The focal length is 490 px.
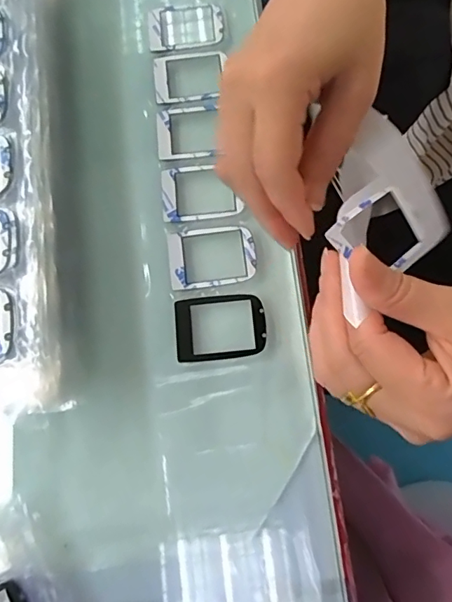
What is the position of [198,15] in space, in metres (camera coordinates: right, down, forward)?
(-0.019, -0.197, 0.318)

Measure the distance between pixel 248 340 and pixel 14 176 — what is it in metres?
0.152

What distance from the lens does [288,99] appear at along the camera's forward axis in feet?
0.638

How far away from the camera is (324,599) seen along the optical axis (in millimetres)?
264

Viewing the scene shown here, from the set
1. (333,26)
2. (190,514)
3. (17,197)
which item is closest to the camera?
(333,26)

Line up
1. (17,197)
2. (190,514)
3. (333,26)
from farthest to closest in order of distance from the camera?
1. (190,514)
2. (17,197)
3. (333,26)

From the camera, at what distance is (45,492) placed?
27.4cm

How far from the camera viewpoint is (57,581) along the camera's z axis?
0.269 m

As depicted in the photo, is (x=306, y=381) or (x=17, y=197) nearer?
(x=17, y=197)

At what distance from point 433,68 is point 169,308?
0.309 meters

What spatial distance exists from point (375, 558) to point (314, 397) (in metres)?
0.295

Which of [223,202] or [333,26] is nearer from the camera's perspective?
[333,26]

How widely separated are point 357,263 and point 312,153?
5.7 centimetres

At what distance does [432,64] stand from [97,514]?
41.4 cm

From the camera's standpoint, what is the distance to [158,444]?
273mm

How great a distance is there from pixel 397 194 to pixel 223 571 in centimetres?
21.0

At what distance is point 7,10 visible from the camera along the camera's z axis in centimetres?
26.5

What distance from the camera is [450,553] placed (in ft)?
1.460

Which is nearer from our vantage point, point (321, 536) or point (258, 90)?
point (258, 90)

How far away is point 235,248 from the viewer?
28.9cm

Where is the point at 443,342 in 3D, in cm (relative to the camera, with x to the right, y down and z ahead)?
(9.2, 1.6, 20.5)

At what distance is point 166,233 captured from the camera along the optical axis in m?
0.293

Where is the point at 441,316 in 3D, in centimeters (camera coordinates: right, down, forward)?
(9.1, 0.5, 20.5)
